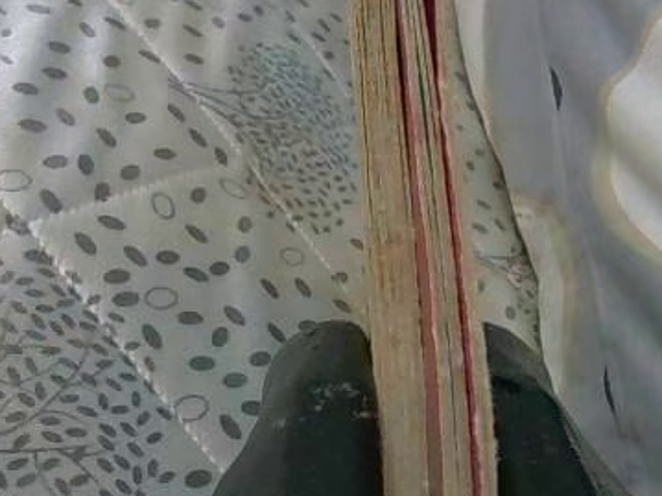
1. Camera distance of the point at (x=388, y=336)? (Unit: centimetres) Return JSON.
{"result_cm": 6.6}
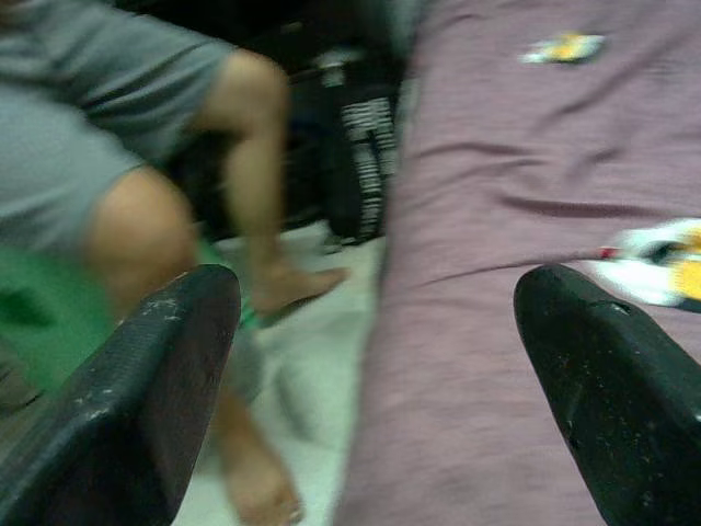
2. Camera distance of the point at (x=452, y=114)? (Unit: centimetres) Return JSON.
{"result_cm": 56.0}
